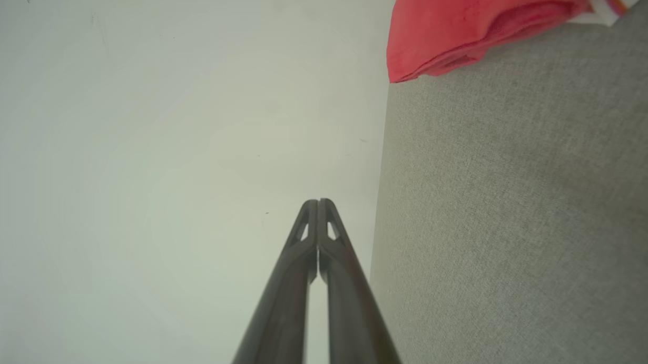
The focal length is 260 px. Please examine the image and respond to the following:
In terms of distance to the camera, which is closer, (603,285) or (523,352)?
(603,285)

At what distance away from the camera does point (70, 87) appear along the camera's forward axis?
0.515 meters

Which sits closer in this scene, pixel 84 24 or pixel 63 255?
pixel 84 24

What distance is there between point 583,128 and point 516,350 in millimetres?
135

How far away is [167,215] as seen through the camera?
63.1 cm

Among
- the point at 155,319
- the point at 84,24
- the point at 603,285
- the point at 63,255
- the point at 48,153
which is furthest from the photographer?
the point at 155,319

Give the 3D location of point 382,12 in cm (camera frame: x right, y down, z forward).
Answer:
(11.1, -32.1, 50.3)

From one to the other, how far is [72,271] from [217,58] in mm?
690

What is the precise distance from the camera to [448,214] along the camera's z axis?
0.219 meters

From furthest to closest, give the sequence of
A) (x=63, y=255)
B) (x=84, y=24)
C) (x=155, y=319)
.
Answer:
(x=155, y=319) → (x=63, y=255) → (x=84, y=24)

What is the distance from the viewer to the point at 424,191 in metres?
0.266

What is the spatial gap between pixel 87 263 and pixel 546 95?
3.128 feet

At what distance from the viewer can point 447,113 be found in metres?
0.225

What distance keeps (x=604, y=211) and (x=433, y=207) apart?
0.461ft

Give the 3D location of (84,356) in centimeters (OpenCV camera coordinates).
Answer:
(-74.9, 54.3, 72.7)

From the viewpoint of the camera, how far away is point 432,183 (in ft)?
0.818

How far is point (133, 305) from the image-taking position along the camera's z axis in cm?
71.9

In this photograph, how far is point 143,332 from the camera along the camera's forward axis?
73.6cm

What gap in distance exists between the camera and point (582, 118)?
0.373 feet

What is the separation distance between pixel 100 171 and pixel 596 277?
2.604ft

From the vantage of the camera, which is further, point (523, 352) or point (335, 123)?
point (335, 123)

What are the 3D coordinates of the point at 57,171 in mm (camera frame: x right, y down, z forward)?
(-605, -25, 568)

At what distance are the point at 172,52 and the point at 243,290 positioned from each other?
0.609 meters
